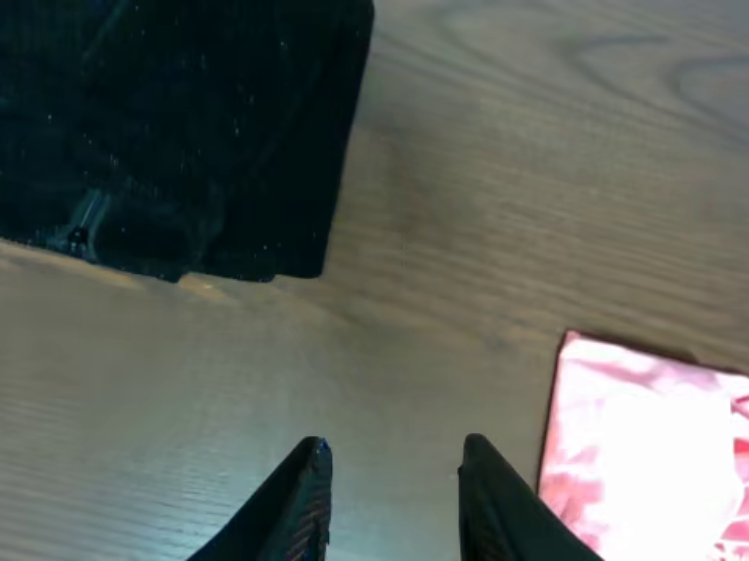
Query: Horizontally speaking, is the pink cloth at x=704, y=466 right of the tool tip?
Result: yes
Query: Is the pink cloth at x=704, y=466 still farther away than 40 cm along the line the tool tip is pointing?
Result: no
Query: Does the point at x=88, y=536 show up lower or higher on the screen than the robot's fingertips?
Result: lower
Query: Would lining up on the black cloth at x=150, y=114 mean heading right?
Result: no
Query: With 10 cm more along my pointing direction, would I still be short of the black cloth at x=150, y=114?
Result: yes
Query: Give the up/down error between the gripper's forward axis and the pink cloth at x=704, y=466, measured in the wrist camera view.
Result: 17.5 cm down
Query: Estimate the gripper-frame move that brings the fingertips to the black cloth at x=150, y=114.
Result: 13.7 cm left, 3.0 cm up and 23.7 cm forward
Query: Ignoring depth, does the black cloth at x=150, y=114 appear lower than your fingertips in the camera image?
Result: no
